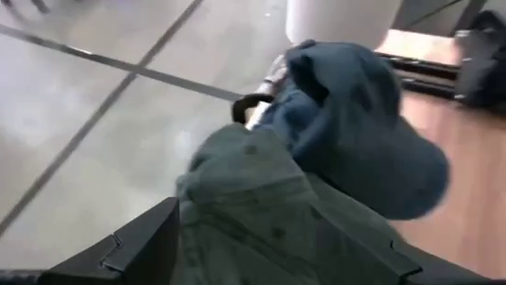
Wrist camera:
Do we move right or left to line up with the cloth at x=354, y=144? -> right
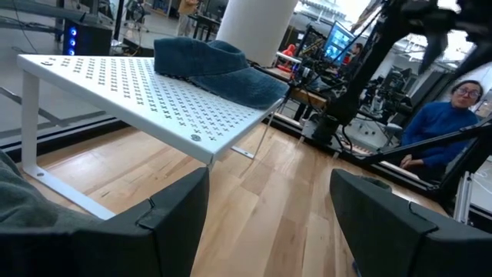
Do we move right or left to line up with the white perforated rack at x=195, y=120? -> left
